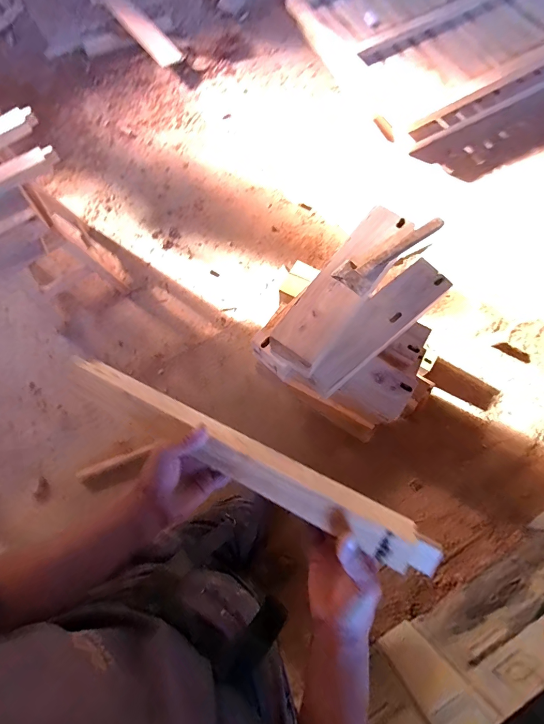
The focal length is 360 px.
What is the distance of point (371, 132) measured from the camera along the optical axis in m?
1.967

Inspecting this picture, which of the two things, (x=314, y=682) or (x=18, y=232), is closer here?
(x=314, y=682)

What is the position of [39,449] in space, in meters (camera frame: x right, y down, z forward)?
(-0.960, 0.359, 1.498)

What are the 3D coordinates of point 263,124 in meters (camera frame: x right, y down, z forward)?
(-0.045, -1.332, 2.033)

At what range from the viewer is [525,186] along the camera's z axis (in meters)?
1.860

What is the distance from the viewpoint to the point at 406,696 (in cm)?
85.8

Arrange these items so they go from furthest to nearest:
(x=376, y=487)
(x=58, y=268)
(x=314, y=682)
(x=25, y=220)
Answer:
(x=58, y=268), (x=376, y=487), (x=25, y=220), (x=314, y=682)

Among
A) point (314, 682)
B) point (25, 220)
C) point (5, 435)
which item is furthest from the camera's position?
point (5, 435)

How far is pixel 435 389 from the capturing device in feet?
4.697

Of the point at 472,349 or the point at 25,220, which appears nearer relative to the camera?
the point at 25,220

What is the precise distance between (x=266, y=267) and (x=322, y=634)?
1498mm

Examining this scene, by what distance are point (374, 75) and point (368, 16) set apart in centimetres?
42.0

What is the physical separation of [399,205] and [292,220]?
543 millimetres

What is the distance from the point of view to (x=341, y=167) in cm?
191.0

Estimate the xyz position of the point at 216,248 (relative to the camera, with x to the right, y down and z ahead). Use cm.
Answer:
(-26.5, -54.4, 173.4)

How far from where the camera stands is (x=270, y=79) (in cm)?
214.2

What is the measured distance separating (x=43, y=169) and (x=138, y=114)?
1260 millimetres

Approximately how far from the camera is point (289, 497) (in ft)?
1.463

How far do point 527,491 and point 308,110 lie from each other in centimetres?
219.0

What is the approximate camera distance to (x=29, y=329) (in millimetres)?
1640

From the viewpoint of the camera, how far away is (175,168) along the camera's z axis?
1.900m

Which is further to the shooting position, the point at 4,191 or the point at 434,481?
the point at 434,481

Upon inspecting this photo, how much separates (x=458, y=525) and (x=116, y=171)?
2408mm
